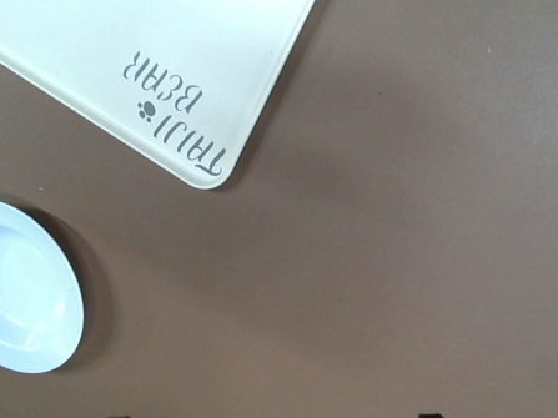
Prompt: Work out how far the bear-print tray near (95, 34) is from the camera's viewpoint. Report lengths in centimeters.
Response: 49.5

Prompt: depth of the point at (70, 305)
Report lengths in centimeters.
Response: 56.0

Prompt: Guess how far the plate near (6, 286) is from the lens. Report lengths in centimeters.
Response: 60.4

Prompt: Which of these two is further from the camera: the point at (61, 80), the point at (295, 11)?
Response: point at (61, 80)

